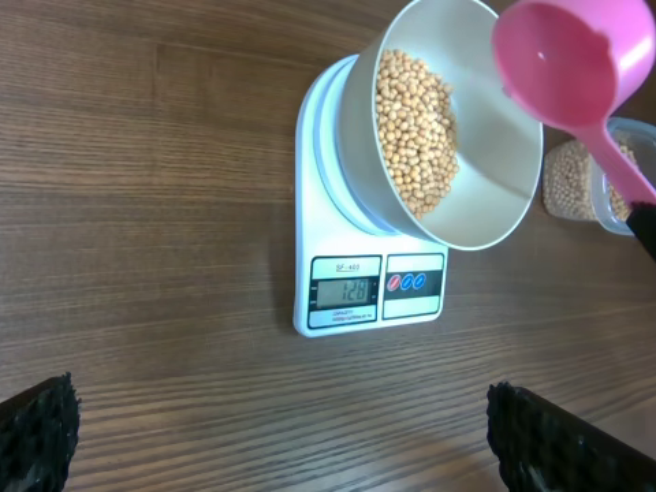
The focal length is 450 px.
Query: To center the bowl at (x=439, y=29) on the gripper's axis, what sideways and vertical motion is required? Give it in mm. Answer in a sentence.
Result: In the gripper's frame, pointing the fingers straight at the bowl at (x=439, y=29) calls for a shift of 104 millimetres to the right and 74 millimetres up.
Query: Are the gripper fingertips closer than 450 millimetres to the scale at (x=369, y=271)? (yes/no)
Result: yes
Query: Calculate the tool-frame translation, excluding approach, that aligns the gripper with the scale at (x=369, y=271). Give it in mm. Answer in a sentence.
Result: It's 60 millimetres to the right and 99 millimetres down.
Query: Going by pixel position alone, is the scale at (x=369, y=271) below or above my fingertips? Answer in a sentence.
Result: The scale at (x=369, y=271) appears above the fingertips in the image.
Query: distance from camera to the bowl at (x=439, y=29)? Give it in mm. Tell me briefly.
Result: 314 millimetres, roughly.
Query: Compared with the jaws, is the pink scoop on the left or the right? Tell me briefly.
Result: Should be right.
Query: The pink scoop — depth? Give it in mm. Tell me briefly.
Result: 206 millimetres from the camera.
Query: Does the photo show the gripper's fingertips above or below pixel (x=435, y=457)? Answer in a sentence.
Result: In the photo, the gripper's fingertips are above pixel (x=435, y=457).
